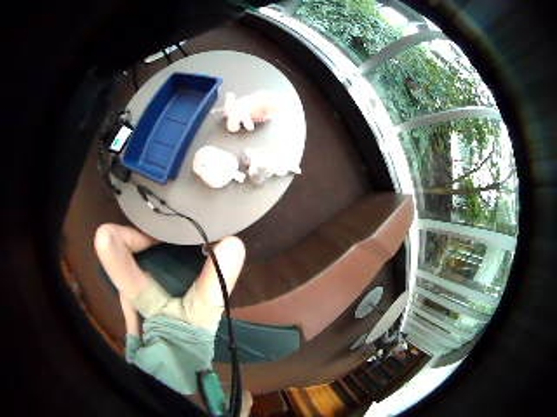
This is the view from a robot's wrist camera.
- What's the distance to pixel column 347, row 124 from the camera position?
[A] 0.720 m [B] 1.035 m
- B
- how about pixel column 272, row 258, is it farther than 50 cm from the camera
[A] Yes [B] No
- A
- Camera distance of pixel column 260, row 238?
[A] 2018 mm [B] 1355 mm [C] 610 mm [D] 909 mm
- D
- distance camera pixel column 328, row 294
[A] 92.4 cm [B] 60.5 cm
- B
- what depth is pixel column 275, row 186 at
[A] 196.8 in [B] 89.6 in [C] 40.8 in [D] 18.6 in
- D
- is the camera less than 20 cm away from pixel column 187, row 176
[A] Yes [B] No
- B
